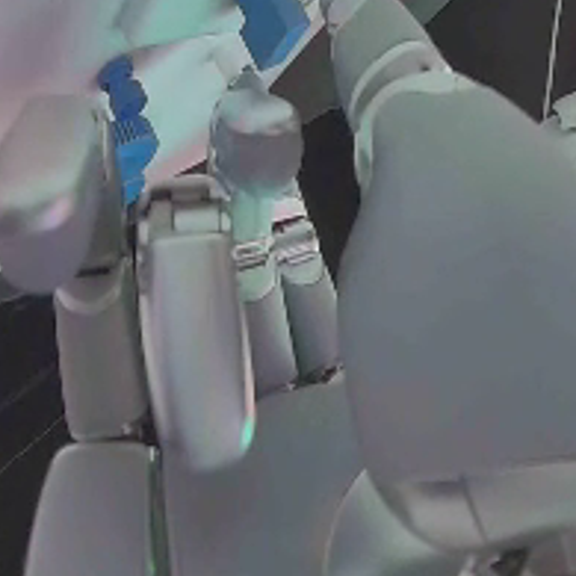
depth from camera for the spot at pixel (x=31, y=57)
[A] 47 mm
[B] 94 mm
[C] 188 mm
B
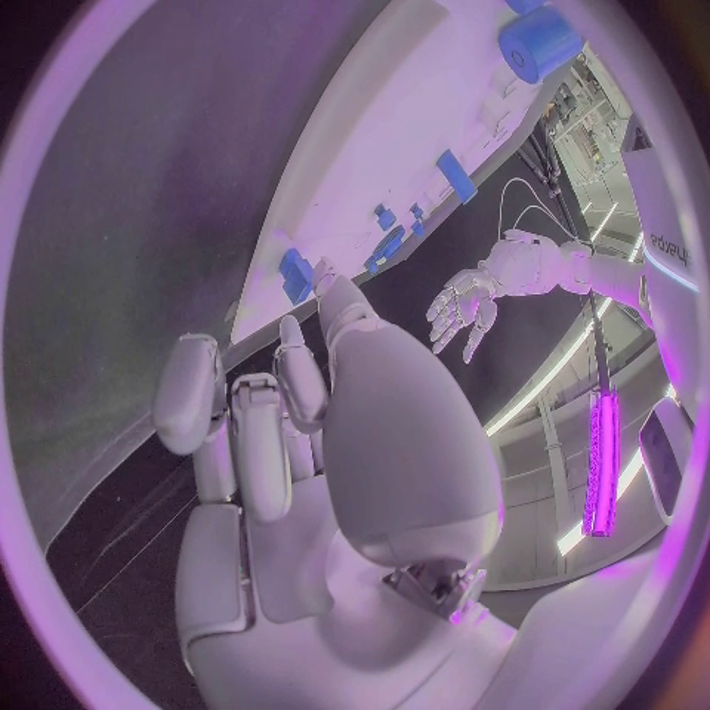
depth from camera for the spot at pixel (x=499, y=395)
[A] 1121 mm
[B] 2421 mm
A
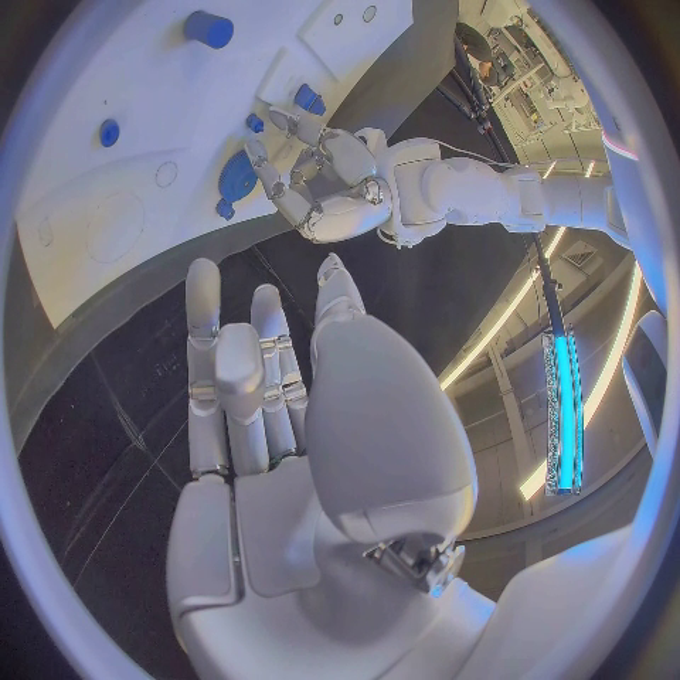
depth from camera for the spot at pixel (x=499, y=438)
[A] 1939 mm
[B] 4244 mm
A
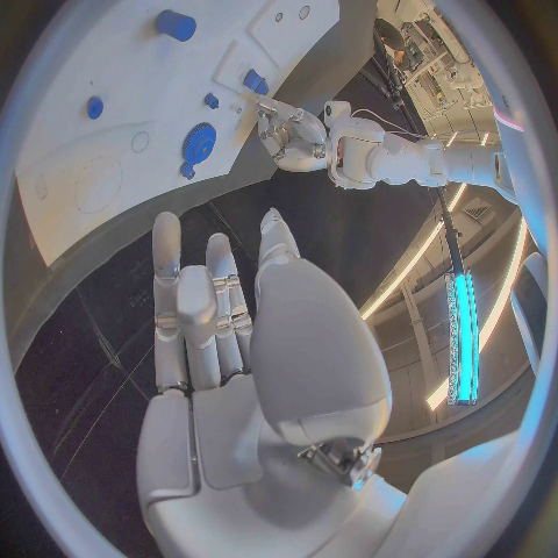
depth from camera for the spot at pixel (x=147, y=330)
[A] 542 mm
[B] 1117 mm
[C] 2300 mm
A
